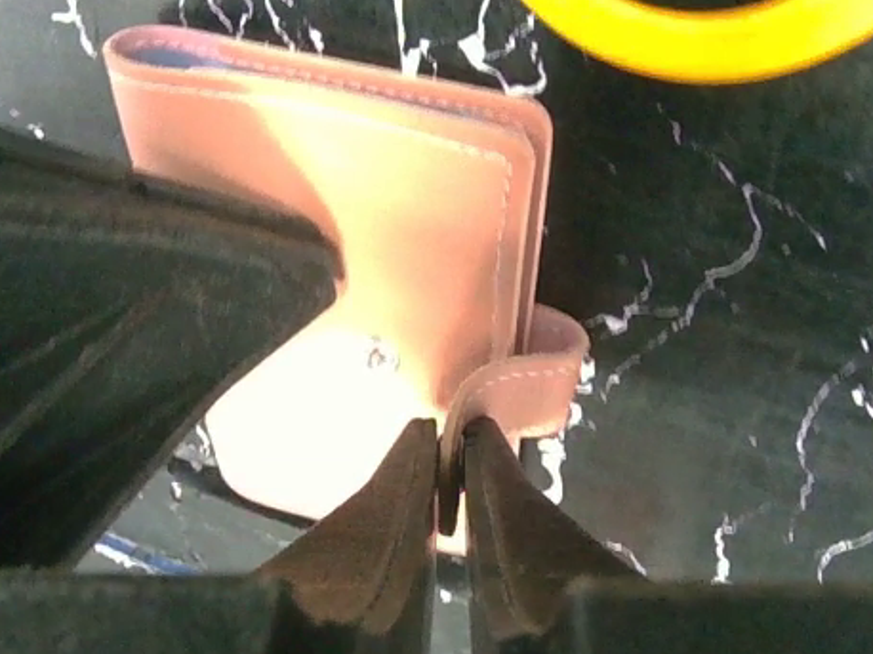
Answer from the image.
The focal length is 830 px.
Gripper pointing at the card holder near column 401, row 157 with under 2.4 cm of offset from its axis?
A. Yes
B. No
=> B
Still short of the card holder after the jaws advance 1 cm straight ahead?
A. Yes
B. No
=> A
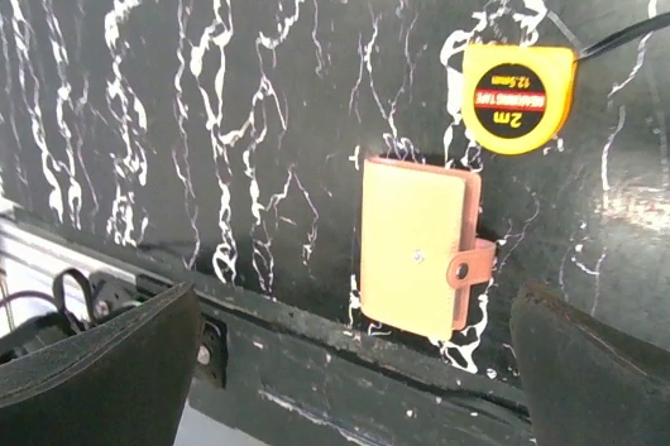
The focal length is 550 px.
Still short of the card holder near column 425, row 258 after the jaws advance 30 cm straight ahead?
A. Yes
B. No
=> B
